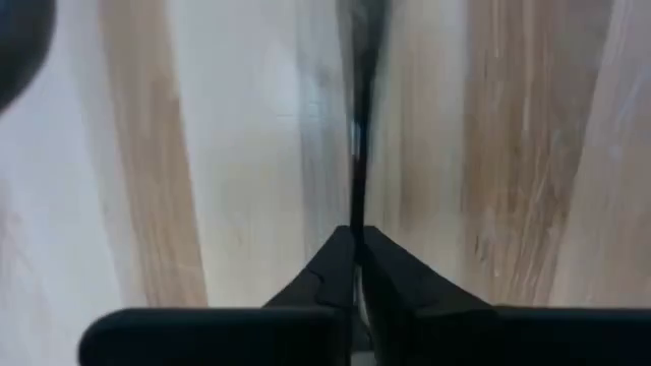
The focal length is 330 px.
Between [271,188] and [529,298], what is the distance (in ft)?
0.325

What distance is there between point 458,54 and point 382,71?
0.022 m

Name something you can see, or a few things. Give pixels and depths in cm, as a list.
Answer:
- thin dark utensil (357, 153): 11.0 cm

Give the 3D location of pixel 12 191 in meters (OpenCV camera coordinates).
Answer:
(-0.137, 0.002, 0.142)

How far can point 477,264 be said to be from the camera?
0.114m

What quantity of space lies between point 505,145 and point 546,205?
24 mm

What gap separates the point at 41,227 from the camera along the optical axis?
0.475ft

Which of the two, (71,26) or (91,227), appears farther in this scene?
(91,227)

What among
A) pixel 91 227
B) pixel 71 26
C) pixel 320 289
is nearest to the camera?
pixel 320 289

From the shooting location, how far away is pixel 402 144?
0.351 feet

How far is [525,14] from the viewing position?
91 mm

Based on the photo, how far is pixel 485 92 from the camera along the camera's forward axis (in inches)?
3.87

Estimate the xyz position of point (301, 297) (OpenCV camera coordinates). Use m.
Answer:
(-0.005, 0.021, 0.061)

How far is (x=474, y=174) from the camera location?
0.347 ft

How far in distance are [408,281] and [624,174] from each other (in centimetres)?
8.2

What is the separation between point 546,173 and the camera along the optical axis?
0.334 feet

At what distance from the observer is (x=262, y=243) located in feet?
0.416

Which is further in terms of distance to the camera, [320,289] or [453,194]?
[453,194]
